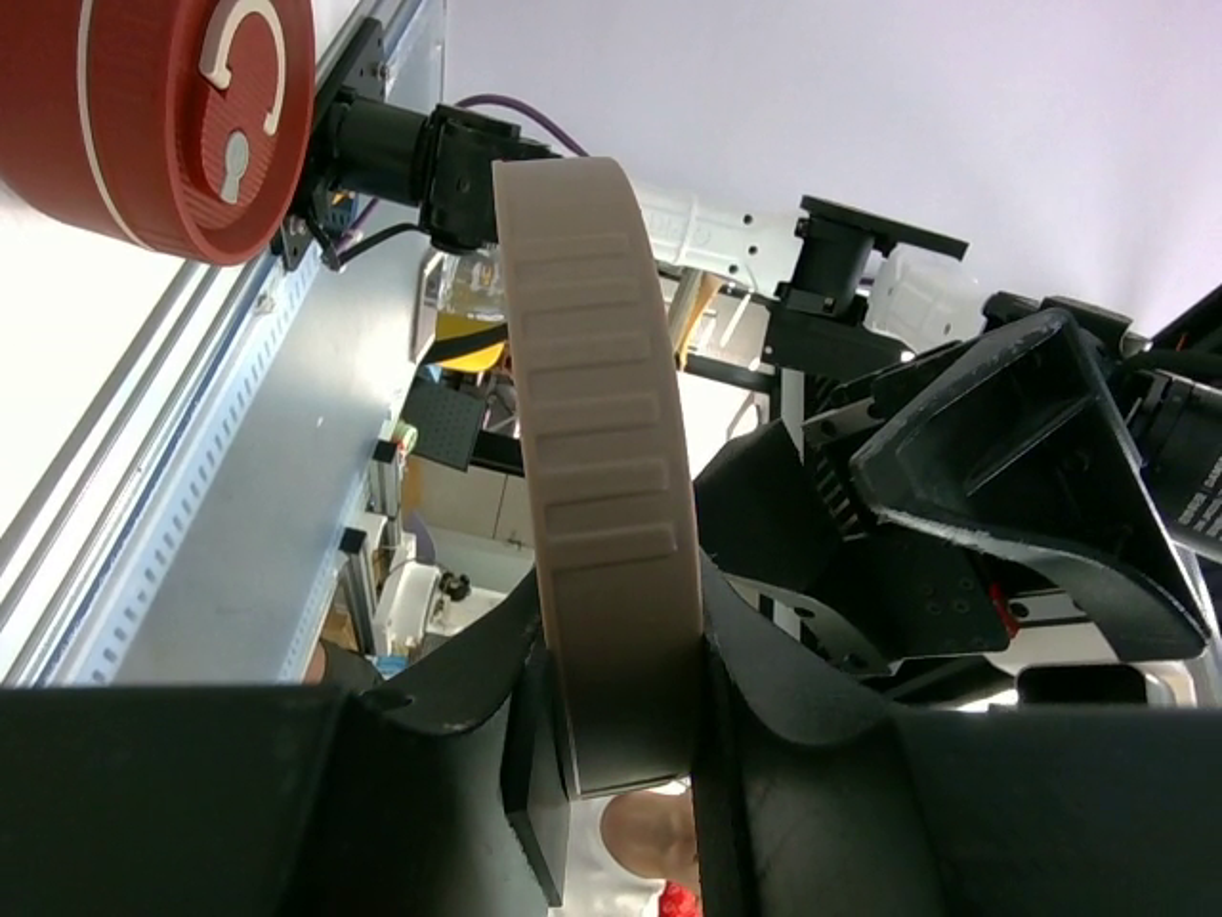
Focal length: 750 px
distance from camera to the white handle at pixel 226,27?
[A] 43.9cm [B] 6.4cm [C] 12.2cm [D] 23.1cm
D

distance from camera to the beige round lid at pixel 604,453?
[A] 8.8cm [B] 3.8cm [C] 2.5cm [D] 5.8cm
A

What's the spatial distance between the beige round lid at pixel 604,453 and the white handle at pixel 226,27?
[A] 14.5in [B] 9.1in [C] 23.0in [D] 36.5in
B

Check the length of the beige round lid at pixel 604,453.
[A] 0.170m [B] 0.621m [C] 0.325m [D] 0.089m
D

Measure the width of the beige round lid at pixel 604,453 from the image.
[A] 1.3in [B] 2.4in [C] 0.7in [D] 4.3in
C

